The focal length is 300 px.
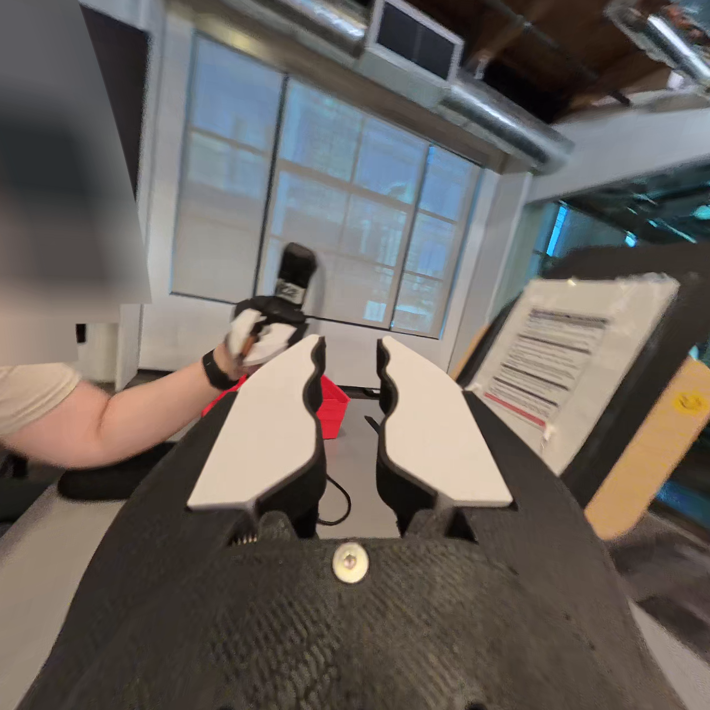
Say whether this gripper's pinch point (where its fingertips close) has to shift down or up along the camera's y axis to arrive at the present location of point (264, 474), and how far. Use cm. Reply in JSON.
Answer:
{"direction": "down", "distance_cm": 3.4}

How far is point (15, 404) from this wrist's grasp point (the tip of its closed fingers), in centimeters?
43.5

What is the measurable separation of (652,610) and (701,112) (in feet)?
9.925

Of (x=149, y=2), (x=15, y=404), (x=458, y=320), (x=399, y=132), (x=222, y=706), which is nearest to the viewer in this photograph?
(x=222, y=706)

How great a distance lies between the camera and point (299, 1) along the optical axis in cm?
186.0

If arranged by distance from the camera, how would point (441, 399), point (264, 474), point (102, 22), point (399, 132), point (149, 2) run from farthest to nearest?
point (399, 132) > point (149, 2) > point (102, 22) > point (441, 399) > point (264, 474)

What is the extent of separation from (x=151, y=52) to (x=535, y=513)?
333.0 centimetres

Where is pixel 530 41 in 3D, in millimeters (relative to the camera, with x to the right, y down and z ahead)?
(1478, -2643, 2509)

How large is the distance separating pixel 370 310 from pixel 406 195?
128.6 centimetres

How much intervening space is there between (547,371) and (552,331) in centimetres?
6.7

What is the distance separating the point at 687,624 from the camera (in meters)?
1.240

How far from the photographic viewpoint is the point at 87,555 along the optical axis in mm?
327

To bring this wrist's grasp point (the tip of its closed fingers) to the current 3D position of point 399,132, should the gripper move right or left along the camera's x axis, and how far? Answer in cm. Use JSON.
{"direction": "right", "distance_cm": 45.1}

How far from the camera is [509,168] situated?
3333 millimetres

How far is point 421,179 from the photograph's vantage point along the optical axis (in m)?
3.236

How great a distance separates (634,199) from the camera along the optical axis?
11.038ft

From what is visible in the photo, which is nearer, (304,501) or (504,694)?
(504,694)

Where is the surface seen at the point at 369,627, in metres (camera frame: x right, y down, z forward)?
(0.002, 0.039, 0.043)

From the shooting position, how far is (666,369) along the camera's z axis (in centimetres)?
32.9

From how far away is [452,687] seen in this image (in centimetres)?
3.8

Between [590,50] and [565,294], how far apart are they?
3609 mm

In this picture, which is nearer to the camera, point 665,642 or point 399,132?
point 665,642

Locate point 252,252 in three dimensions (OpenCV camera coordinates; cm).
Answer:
(-97.3, -97.7, 283.5)

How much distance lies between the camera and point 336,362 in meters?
3.342

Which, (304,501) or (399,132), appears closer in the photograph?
(304,501)

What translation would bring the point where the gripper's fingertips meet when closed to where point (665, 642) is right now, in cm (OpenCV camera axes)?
(37.3, 35.1, 21.1)

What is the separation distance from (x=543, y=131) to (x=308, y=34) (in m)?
2.103
